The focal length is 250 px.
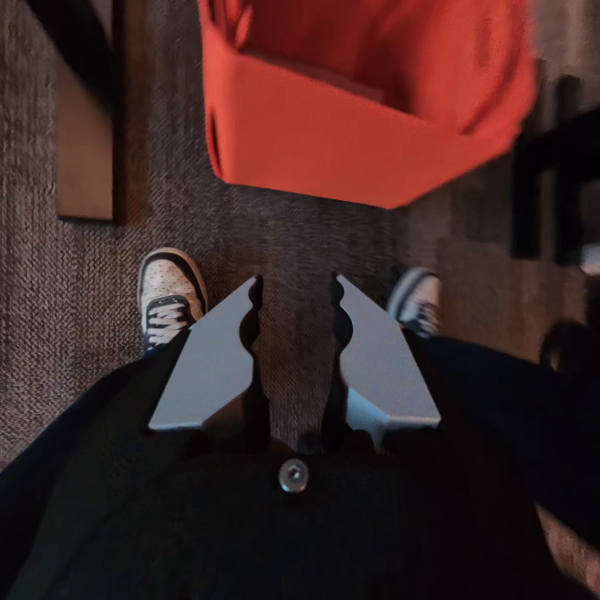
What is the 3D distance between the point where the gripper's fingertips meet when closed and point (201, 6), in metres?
0.29

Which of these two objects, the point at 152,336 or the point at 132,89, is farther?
the point at 132,89

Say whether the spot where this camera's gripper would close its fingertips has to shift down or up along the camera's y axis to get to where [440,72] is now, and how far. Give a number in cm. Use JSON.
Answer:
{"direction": "up", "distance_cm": 38.5}

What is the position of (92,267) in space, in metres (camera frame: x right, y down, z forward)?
(-0.351, -0.056, 0.427)

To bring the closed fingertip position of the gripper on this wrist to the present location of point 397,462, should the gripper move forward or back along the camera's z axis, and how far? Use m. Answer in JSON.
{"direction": "back", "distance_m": 0.101}

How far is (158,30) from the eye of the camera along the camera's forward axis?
0.45 m

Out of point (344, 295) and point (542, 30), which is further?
point (542, 30)

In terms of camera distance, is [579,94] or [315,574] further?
[579,94]

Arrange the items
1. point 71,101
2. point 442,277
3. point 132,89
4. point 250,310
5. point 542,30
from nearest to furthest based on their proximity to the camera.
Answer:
point 250,310 → point 71,101 → point 132,89 → point 442,277 → point 542,30

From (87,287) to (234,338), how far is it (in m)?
0.48

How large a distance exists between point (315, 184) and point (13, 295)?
1.749 ft

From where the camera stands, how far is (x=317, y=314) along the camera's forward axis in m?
0.55

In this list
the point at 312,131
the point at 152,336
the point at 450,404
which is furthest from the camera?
the point at 152,336

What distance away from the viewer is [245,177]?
458mm

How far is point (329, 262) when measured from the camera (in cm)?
55.6

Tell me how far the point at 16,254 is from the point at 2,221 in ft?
0.17

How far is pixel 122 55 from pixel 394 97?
538mm

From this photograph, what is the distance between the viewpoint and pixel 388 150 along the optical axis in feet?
1.20

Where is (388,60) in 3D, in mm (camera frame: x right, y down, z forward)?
(181, -488, 514)

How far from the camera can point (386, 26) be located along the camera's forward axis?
46.0 centimetres

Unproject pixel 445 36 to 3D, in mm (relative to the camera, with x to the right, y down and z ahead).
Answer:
(247, -448, 427)

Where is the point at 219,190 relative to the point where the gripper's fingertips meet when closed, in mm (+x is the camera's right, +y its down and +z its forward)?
(-156, -198, 333)

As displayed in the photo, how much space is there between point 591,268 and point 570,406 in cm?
84.5

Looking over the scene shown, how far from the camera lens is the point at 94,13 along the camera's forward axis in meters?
0.38

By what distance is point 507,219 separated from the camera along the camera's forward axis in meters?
0.71

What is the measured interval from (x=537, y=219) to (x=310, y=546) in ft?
3.25

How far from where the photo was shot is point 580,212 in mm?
760
